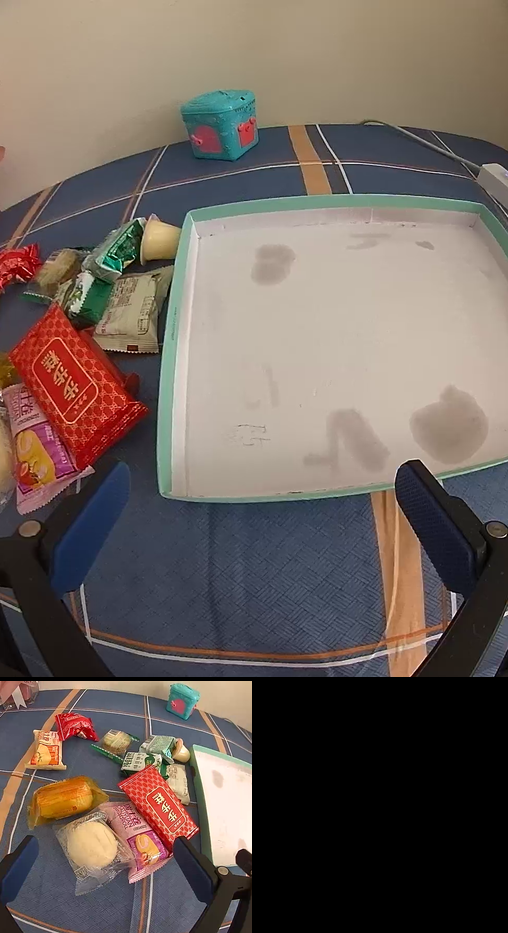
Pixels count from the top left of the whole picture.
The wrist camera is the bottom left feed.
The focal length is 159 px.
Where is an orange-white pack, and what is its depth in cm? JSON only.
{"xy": [46, 751], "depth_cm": 24.4}
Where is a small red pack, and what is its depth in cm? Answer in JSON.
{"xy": [76, 726], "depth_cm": 27.2}
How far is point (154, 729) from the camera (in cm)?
33.0
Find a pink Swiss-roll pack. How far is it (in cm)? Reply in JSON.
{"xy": [137, 836], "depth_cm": 17.2}
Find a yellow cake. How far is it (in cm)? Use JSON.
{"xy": [64, 799], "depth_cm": 18.5}
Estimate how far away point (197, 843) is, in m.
0.20
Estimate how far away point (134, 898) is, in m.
0.16
